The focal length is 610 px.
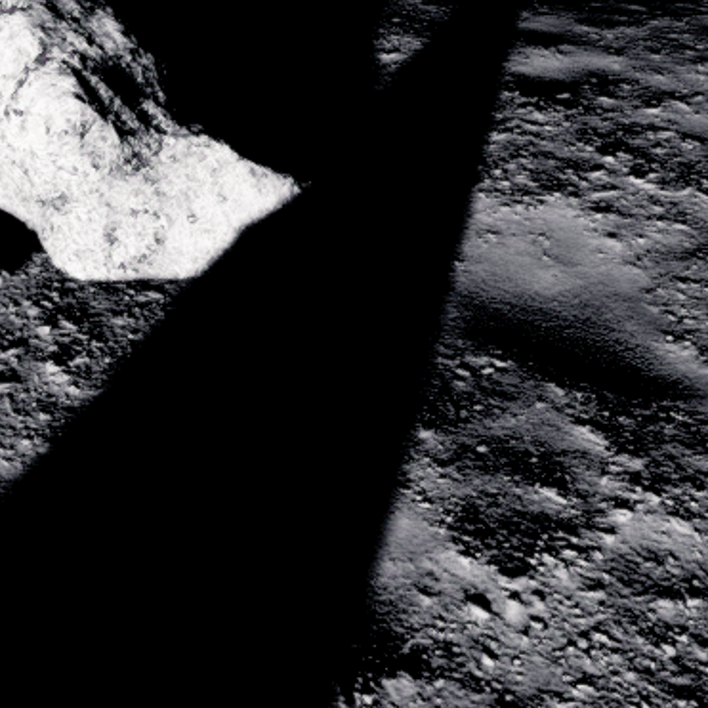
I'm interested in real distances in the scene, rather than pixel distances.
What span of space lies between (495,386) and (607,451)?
638 mm

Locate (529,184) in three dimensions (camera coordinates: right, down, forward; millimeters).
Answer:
(1282, -1265, 4581)

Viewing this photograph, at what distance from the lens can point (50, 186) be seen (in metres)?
3.53

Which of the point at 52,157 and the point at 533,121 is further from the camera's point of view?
the point at 533,121

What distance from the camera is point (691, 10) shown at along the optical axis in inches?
267

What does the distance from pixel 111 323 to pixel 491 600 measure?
2551mm

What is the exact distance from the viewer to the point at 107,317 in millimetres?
3604

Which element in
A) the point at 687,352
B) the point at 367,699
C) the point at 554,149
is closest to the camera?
the point at 367,699

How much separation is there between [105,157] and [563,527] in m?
3.16

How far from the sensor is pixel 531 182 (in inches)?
181

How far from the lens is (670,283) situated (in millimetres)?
3953

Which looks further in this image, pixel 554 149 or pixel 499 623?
pixel 554 149

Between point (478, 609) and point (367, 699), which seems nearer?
point (367, 699)

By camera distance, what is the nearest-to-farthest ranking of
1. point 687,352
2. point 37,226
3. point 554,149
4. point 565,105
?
1. point 687,352
2. point 37,226
3. point 554,149
4. point 565,105

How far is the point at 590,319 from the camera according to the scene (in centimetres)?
375

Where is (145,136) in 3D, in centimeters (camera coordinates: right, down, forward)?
(-129, -134, 364)

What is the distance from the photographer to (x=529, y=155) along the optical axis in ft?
15.8

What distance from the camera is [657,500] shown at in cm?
300

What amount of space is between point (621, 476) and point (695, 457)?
1.32ft

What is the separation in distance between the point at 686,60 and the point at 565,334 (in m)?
3.86

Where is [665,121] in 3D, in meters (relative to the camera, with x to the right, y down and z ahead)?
(2.52, -1.91, 5.12)

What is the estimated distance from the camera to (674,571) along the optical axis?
279 centimetres

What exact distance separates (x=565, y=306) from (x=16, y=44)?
3.47m
